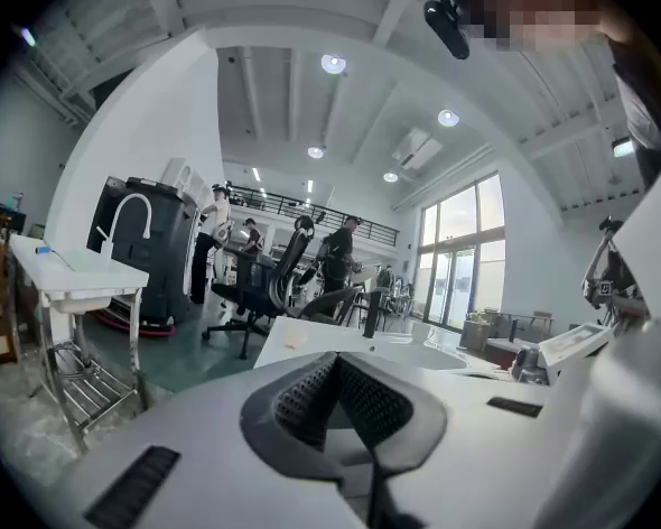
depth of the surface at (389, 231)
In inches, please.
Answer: 273.7
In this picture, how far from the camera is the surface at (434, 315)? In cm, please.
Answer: 458.4
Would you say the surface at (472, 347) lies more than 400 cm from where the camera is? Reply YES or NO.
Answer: NO.
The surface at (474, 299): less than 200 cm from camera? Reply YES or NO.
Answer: NO.
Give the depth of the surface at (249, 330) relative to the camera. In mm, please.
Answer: 1212
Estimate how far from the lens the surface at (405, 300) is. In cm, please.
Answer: 515.4
